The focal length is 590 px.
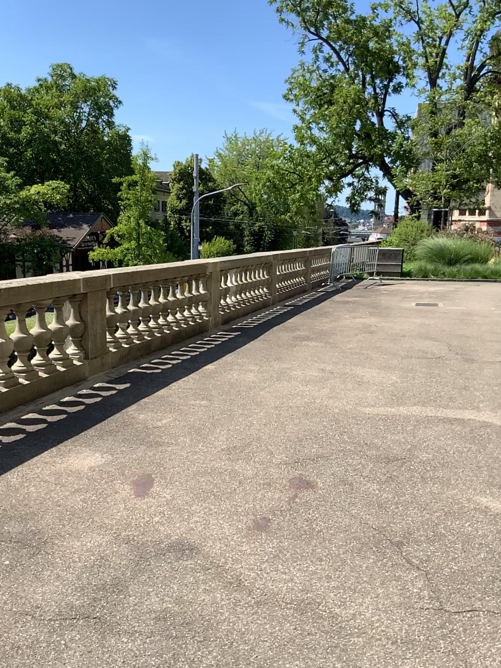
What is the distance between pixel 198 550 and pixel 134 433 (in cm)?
185

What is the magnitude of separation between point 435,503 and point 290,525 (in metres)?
0.86

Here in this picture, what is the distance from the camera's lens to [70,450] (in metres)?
4.20

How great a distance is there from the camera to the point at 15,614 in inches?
93.8

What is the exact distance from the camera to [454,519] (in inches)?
123

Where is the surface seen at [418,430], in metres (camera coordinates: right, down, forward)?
(1.26, 0.73, 4.44)

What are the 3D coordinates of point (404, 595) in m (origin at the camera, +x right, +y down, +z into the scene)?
(0.64, 1.08, 2.47)

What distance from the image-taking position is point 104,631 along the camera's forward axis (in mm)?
2283

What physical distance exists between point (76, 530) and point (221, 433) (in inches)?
65.1

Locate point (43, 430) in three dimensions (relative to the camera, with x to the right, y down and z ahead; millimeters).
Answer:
(-1600, 751, 4576)

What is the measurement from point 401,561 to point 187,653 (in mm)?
1094

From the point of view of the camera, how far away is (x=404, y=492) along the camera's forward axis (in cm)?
345

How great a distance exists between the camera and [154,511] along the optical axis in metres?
3.22

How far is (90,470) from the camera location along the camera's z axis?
383cm

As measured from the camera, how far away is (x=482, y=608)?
2.38m

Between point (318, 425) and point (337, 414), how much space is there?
1.01 ft

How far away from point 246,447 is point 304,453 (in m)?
0.42

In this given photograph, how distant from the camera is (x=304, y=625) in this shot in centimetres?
229
